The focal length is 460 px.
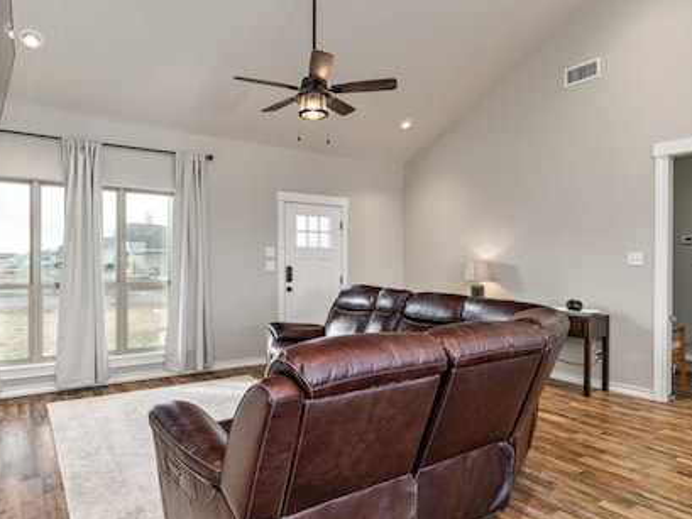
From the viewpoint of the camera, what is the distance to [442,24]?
4557 mm

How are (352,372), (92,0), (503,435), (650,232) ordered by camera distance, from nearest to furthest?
(352,372)
(503,435)
(92,0)
(650,232)

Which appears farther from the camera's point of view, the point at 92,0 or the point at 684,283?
the point at 684,283

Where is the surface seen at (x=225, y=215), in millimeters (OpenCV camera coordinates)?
(-1397, -501, 5161)

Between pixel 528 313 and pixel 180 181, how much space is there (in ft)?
12.3

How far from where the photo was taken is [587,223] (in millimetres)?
4891

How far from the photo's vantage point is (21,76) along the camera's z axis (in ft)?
12.1

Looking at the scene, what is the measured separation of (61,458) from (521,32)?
5596 millimetres

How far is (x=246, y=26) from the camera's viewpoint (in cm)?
385

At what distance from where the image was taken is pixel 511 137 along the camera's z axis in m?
5.53

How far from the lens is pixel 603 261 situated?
478 cm

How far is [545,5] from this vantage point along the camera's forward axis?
4787 mm

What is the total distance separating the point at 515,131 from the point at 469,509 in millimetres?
4467

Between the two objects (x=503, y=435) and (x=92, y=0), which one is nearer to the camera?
(x=503, y=435)

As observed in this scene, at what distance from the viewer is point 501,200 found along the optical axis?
18.5 feet

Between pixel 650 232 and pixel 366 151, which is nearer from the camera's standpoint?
pixel 650 232

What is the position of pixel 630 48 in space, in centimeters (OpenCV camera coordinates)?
(259, -195, 460)

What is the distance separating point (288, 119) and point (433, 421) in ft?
13.8

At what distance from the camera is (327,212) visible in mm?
6100

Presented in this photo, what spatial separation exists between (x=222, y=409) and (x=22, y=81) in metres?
3.31

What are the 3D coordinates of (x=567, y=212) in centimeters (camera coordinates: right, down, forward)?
(225, -49, 505)

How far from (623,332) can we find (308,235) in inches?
136

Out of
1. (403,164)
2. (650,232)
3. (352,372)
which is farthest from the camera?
(403,164)
